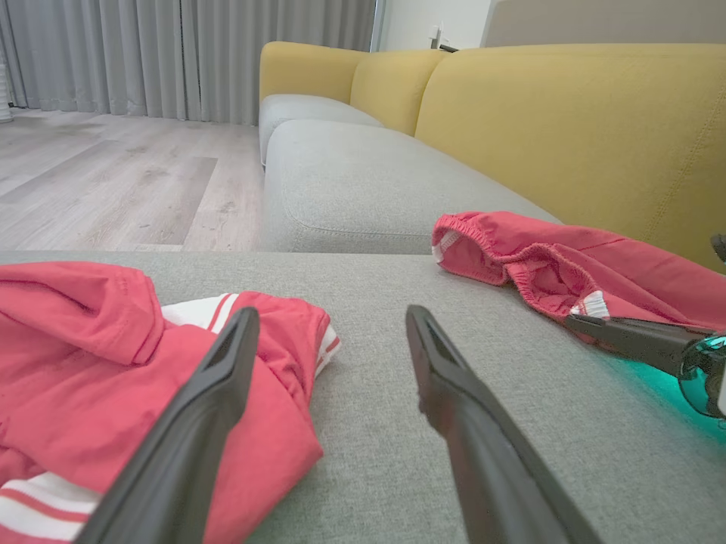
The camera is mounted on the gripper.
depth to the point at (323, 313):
0.22 m
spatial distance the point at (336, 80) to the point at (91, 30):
1.97 m
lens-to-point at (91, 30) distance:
2.64 m
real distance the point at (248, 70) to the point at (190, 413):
3.58 m
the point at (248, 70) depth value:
3.07 m
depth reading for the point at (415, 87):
1.57 m
